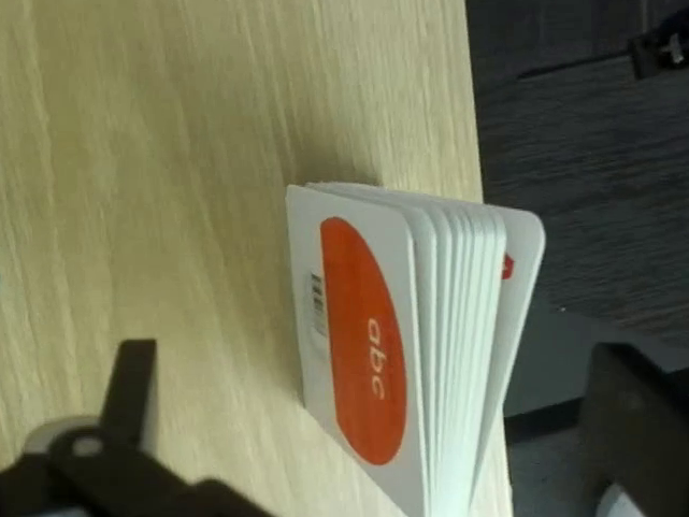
Between the point at column 577, row 172 and the red-white book @ column 376, row 334, the more distant from the lens is the point at column 577, row 172.
From the lens, the point at column 612, row 102 is about 1340 millimeters away.
The estimated depth of the point at column 157, row 333 from the camera is 285 millimeters.
The point at column 520, row 101 appears at a camera distance of 1280 millimeters.
